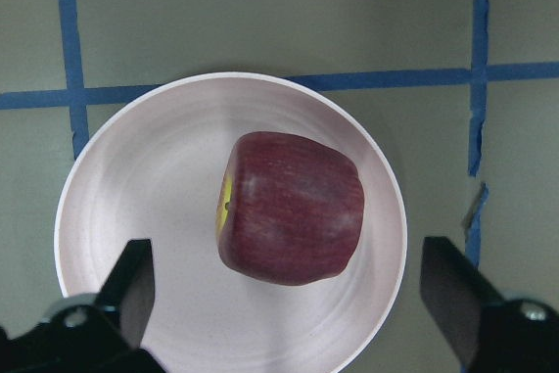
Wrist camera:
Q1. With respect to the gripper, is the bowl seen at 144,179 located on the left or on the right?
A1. I'm going with left.

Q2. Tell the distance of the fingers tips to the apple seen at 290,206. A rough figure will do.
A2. Something like 42 mm.

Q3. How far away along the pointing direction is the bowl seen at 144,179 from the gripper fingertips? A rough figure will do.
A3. Close to 109 mm.

